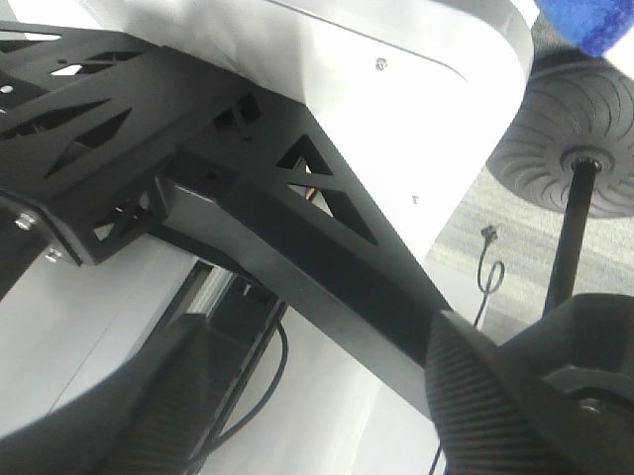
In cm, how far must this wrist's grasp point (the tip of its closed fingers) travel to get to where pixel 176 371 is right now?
3.7

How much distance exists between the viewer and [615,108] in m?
0.830

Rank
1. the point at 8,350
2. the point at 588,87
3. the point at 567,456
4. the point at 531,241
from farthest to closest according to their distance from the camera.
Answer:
the point at 531,241, the point at 588,87, the point at 8,350, the point at 567,456

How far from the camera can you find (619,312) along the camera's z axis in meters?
0.159

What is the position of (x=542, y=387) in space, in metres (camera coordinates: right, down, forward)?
(0.038, 0.028, 0.085)

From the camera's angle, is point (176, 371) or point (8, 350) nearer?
point (176, 371)

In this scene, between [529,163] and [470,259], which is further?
[470,259]

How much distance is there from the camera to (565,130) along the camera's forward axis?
0.904 meters

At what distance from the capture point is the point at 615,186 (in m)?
0.963

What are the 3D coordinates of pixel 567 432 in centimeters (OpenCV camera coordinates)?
(3.5, 3.0, 7.1)

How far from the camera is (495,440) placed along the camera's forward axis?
8.4 centimetres

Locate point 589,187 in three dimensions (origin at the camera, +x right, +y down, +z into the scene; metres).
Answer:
(0.538, -0.065, 0.988)

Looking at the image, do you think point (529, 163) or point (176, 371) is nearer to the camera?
point (176, 371)

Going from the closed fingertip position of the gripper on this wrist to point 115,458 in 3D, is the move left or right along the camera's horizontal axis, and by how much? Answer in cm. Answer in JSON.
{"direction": "left", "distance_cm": 2.7}

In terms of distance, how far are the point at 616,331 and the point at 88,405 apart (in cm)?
15.0

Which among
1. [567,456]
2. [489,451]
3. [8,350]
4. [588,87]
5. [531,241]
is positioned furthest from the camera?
[531,241]

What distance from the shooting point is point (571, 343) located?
0.161 m

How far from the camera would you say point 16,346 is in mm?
356

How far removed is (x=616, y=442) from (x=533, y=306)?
1.733 m

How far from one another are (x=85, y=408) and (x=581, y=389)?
0.153 metres

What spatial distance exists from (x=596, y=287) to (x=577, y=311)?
139.6 centimetres

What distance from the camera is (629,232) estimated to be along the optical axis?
1173 millimetres

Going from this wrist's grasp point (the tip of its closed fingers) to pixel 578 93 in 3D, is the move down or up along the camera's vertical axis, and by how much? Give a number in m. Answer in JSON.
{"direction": "up", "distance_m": 0.243}

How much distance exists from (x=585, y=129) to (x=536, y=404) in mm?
939

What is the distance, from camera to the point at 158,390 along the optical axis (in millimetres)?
86

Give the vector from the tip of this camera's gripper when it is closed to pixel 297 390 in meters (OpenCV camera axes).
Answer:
(-0.016, 0.108, 0.286)

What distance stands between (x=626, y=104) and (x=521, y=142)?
0.193 metres
